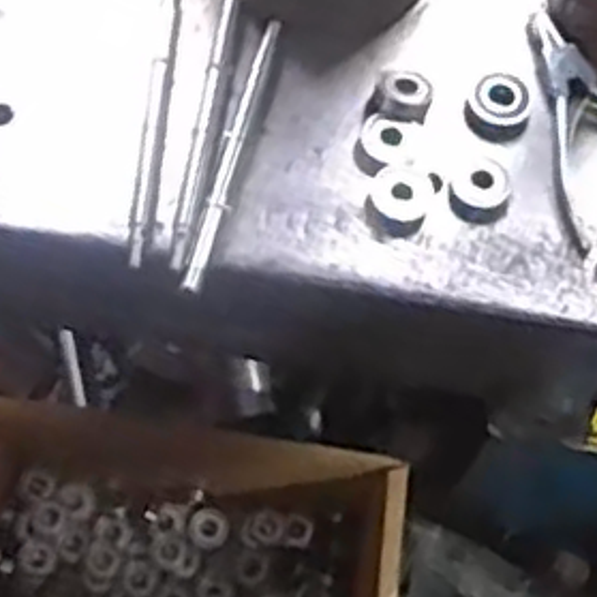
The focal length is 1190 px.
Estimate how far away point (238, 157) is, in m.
0.603
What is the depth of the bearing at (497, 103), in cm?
63.1
